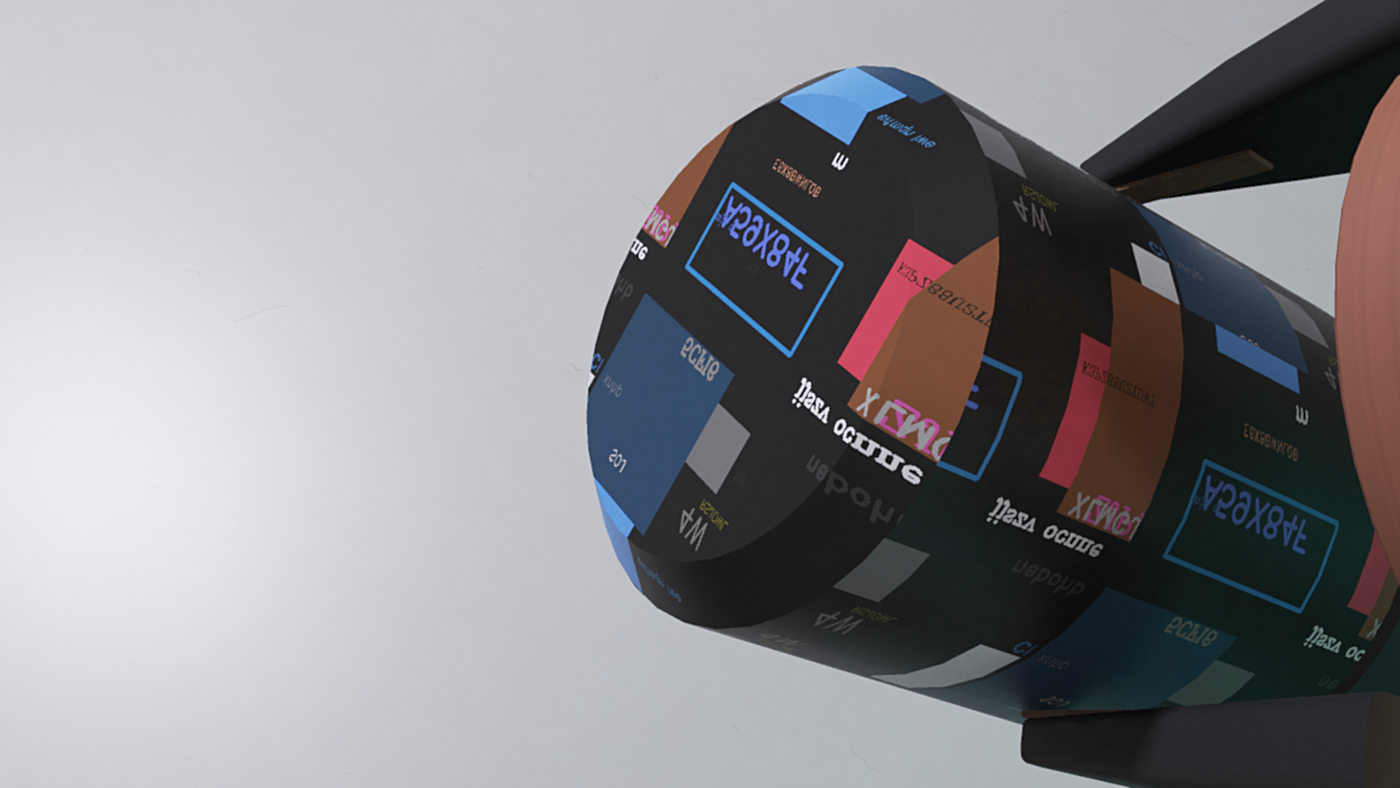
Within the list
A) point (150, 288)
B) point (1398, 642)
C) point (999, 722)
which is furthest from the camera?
point (150, 288)

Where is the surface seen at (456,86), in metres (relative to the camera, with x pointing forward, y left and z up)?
(1.147, 0.153, 0.193)

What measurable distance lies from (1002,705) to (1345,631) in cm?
4.3

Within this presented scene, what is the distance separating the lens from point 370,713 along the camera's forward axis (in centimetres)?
99.3

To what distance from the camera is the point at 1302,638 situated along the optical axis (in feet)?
0.72

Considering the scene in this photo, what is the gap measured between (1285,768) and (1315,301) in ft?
3.22

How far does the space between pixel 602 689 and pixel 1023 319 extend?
0.84m

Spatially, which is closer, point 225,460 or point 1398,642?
point 1398,642

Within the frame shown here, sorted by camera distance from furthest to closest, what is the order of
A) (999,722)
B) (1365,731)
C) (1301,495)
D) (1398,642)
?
(999,722), (1398,642), (1301,495), (1365,731)

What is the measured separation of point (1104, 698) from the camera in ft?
0.71

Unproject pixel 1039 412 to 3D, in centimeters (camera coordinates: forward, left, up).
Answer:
(18.6, -3.5, -0.2)

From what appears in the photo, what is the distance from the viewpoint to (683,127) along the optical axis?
113.9 centimetres

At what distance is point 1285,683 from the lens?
22.3 centimetres

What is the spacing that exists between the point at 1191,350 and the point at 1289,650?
43 millimetres

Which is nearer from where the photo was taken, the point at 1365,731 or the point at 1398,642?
the point at 1365,731

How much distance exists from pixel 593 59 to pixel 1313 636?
3.209 feet

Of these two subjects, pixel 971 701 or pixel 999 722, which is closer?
pixel 971 701

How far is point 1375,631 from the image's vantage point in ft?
0.74

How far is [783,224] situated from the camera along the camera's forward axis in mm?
203

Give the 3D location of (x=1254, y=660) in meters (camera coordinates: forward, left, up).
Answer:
(0.217, -0.066, -0.032)

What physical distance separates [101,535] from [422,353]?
0.682 feet

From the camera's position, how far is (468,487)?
104.4cm

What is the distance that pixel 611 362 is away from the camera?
0.727 ft
